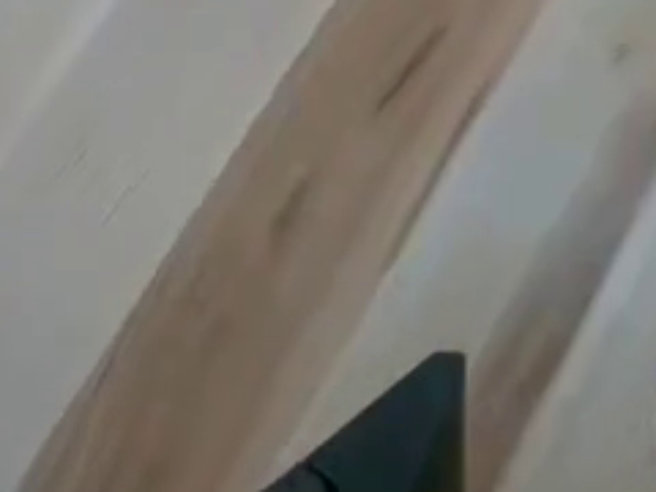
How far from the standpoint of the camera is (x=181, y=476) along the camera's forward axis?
190 mm

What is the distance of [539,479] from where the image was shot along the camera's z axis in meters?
0.182

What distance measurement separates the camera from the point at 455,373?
9.9cm

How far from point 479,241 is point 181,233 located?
65 millimetres

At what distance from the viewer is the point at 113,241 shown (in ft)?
0.665

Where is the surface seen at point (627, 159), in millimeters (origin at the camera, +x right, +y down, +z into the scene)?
(69, -20, 195)

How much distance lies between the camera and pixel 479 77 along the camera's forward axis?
0.203 m

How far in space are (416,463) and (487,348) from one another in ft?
0.388

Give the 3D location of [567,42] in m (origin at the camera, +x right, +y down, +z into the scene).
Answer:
(0.057, -0.048, 0.203)

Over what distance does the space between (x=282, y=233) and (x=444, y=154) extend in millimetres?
40

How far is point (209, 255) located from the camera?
200mm

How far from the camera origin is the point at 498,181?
0.197m

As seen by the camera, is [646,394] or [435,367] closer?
[435,367]

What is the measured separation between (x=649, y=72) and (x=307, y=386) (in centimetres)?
10.7

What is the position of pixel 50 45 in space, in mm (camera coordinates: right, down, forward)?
(-61, -45, 214)

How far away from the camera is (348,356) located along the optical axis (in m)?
0.192

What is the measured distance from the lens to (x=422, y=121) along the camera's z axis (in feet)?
0.663

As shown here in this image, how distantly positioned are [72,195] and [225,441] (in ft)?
0.208

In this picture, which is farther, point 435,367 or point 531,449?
point 531,449

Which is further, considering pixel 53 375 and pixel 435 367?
pixel 53 375

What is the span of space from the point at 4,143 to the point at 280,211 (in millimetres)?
62
